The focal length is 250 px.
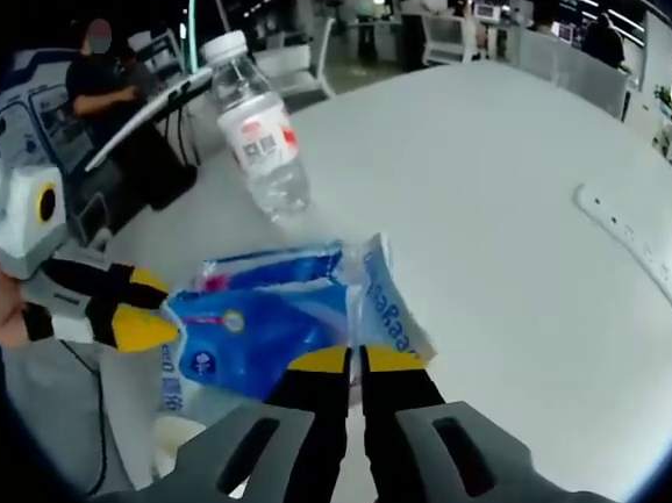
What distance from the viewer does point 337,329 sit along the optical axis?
0.139 metres

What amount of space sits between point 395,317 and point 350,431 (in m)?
0.079

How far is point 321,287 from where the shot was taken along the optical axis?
156 mm

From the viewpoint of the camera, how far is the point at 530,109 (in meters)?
0.297

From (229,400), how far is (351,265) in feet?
0.435

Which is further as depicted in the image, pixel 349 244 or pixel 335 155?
pixel 335 155

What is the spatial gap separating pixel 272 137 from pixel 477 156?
0.229 m

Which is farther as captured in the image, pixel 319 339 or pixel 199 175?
pixel 199 175

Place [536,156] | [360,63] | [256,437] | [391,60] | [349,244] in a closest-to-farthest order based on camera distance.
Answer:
[256,437] < [349,244] < [536,156] < [391,60] < [360,63]

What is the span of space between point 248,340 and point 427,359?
4.30 inches

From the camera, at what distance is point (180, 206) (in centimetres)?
30.7

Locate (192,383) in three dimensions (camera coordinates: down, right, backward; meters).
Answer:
(0.106, -0.113, -0.149)

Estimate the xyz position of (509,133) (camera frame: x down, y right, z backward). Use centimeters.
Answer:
(-16.8, 25.1, -26.0)

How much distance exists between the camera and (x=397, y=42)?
2386 millimetres

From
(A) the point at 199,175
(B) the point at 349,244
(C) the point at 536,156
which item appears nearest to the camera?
(B) the point at 349,244

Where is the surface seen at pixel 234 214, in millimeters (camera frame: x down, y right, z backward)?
(-41, -116, -263)

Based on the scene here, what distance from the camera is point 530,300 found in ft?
0.455

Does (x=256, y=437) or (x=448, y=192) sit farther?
(x=448, y=192)

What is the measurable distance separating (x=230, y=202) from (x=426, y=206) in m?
0.222

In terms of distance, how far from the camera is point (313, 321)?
0.147 metres

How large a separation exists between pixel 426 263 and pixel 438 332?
0.056 metres

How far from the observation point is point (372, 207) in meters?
0.225

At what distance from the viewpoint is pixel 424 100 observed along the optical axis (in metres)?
0.353
